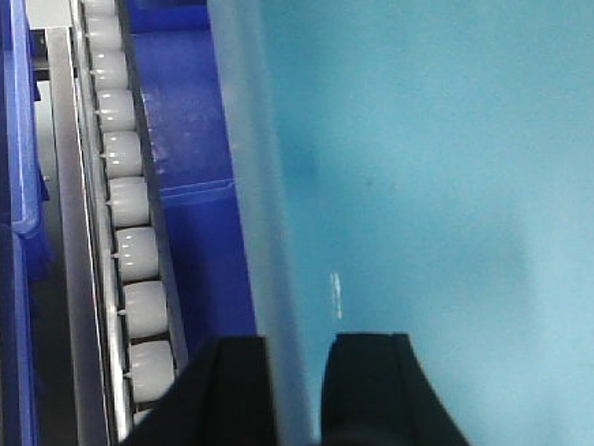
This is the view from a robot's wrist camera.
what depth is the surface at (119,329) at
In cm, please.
37.8 cm
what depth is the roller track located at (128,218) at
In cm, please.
41.1 cm
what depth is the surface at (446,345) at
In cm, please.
21.5 cm
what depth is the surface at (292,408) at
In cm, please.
9.2 cm
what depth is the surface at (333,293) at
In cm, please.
21.3 cm
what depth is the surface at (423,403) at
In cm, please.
9.2 cm
